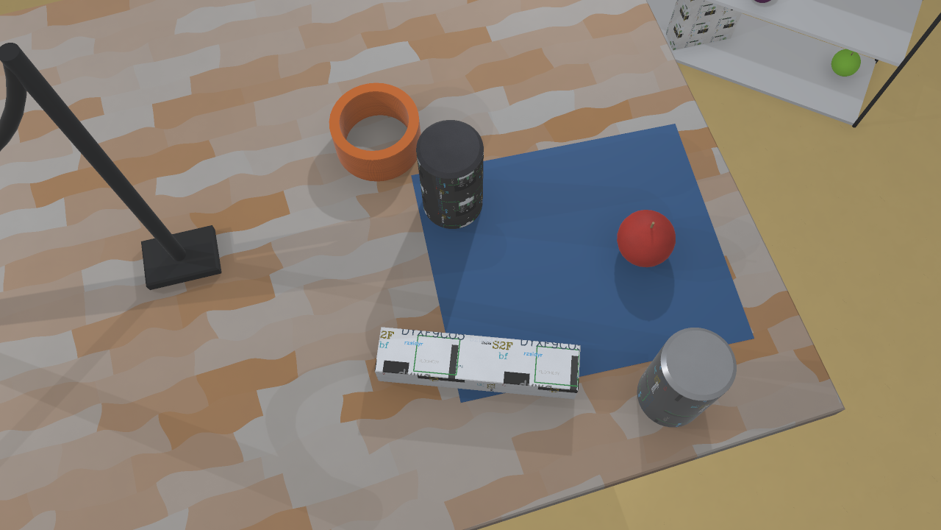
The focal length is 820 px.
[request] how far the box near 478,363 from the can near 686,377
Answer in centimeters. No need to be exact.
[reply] 20
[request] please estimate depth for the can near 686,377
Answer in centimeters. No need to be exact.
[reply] 71
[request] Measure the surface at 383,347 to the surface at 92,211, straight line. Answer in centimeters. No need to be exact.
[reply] 38
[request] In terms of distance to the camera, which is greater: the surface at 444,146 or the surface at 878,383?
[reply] surface at 878,383
